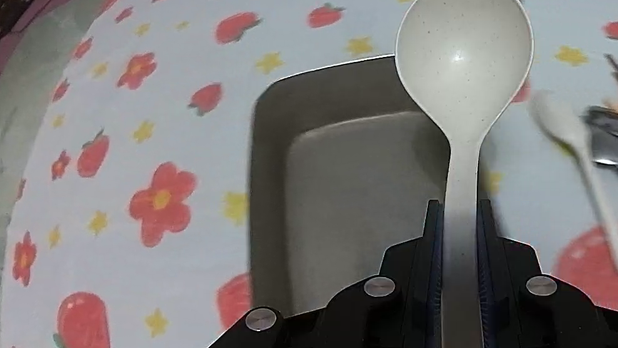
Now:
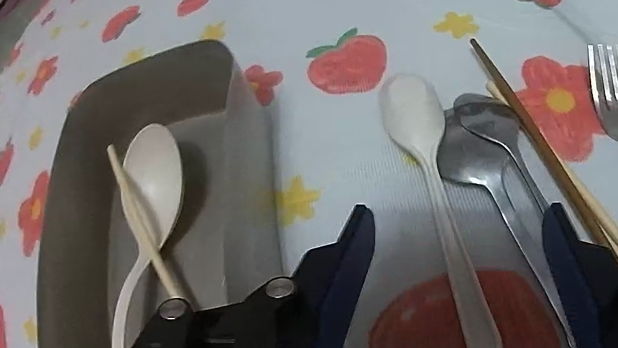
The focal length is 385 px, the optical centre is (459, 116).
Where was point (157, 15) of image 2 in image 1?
[283, 23]
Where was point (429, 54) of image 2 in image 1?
[557, 77]
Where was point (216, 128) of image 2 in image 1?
[397, 126]
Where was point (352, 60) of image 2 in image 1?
hidden
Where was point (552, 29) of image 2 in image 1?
out of view
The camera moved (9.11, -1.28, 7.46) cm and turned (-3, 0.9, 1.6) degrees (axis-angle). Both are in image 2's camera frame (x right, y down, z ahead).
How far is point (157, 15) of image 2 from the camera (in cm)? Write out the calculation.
In image 1: (283, 23)
Lens distortion: too large to triangulate
Depth by eye ~ 25.7 cm
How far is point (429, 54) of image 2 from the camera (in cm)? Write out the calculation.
In image 1: (557, 77)
Lens distortion: small
With the camera's turn undone = (557, 77) rotated by (3, -0.9, -1.6) degrees = (550, 54)
Disparity in x = 550 - 429 = 121 px
Pixels from centre = 550 - 459 = 91 px
Depth = (focal length * move right - pixels from centre * move ahead) / disparity = (385 * 9.11 - 91 * 7.46) / 121 = (3507.35 - 678.86) / 121 = 2828.49 / 121 = 23.4 cm
